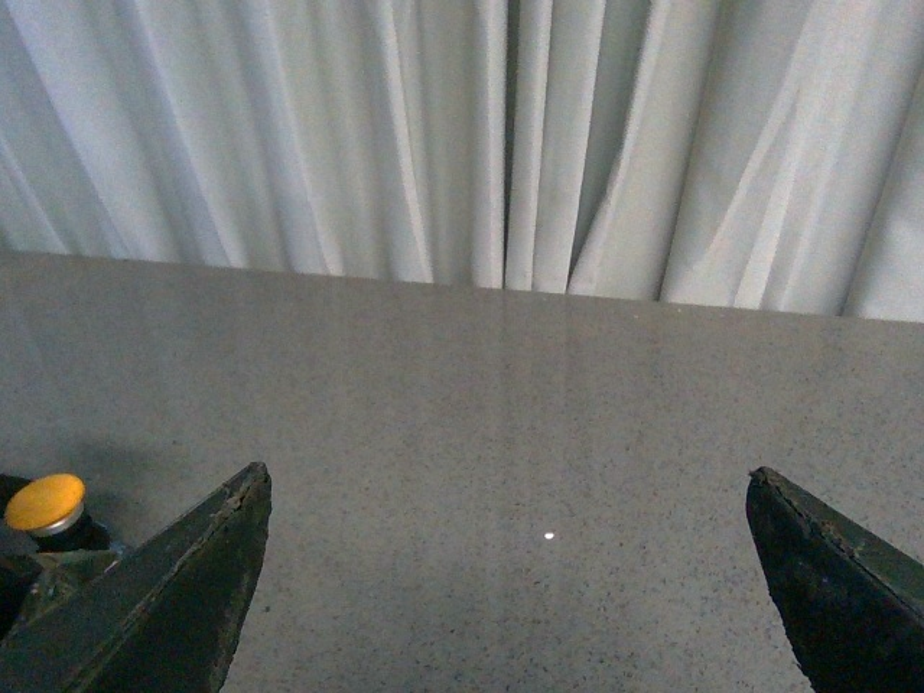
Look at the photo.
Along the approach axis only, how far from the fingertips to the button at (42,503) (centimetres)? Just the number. 15.4
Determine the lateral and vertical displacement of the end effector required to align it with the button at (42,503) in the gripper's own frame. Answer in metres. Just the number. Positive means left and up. (+0.241, -0.159)
